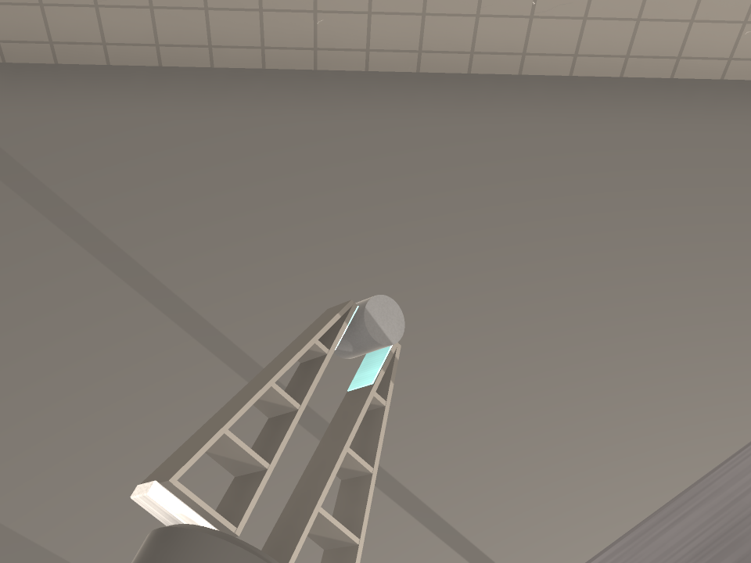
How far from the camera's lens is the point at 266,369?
1.583 ft

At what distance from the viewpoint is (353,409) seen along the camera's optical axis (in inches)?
19.43

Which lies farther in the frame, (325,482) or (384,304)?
(384,304)

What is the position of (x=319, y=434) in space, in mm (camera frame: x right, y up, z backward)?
(-27, -74, -609)

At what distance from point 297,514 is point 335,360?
0.561 feet

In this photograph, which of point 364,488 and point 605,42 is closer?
point 364,488

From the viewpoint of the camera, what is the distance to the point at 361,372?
51.0 cm

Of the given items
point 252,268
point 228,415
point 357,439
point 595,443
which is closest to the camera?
point 228,415

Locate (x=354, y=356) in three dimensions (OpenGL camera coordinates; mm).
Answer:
(-8, -31, -514)

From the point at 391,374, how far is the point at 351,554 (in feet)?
0.245

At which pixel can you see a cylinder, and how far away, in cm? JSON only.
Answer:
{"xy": [372, 328], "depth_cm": 49.7}

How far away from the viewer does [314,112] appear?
0.716 meters

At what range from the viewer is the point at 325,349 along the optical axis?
1.589 feet

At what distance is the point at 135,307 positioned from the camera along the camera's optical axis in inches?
25.31

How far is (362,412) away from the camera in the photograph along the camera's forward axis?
48.7cm

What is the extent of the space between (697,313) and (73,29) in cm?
37.6

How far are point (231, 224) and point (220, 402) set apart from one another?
10.6 centimetres

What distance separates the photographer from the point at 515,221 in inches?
26.82
